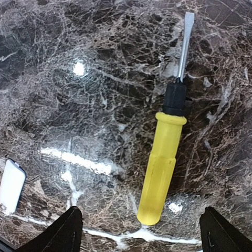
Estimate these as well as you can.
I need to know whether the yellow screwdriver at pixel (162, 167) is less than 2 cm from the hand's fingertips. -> Nope.
